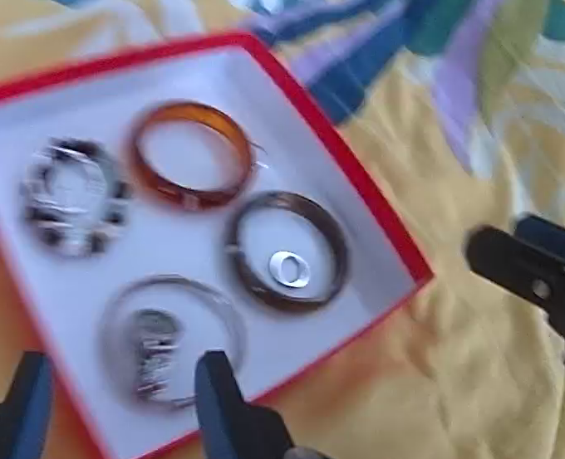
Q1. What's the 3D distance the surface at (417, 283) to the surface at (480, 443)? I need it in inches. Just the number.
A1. 4.3

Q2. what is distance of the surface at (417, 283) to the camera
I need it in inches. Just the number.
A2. 11.7

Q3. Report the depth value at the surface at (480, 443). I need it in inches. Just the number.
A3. 11.2

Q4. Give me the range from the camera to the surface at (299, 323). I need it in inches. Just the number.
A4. 10.9

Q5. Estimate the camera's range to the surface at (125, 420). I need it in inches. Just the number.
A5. 8.3

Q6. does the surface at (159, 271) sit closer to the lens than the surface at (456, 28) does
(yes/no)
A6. Yes.

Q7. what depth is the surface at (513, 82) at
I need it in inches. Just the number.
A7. 17.4

